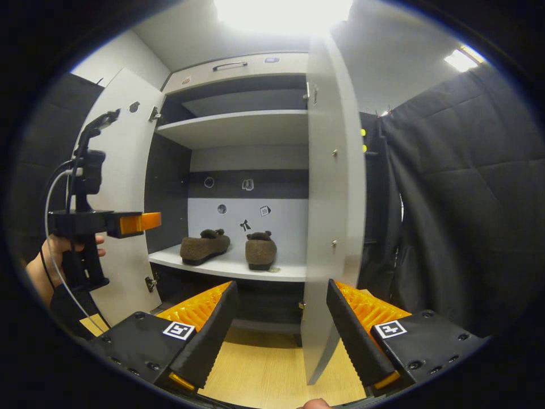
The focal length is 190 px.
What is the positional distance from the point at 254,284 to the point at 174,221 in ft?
1.409

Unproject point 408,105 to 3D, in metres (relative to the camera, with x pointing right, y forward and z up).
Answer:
(0.850, 0.735, 0.728)

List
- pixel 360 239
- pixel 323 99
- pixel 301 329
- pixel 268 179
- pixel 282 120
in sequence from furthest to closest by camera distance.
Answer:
pixel 268 179
pixel 282 120
pixel 301 329
pixel 323 99
pixel 360 239

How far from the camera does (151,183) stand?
19.56 inches

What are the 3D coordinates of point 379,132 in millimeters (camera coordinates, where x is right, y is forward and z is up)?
(800, 1096, 632)

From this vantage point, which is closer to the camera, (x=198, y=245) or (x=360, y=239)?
(x=360, y=239)

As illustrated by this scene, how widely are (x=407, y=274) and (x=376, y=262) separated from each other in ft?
0.829

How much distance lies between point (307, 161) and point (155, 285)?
750mm

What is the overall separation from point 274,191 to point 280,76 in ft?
1.564

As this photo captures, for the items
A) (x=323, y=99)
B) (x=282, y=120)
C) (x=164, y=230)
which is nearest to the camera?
(x=323, y=99)

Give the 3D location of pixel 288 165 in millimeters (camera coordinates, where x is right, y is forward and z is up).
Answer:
(60, 685, 174)

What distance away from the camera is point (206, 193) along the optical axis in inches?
28.61

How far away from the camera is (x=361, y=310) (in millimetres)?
88

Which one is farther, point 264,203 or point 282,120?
point 264,203

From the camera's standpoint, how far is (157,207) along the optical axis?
0.533 metres

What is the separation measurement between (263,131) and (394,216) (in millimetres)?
1021

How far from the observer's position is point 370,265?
1025 mm

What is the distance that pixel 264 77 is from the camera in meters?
0.434

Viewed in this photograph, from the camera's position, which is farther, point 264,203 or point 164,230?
point 264,203

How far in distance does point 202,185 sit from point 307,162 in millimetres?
446

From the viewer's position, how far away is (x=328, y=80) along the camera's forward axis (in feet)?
0.580

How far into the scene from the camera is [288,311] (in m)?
0.482

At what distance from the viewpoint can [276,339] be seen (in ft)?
1.447
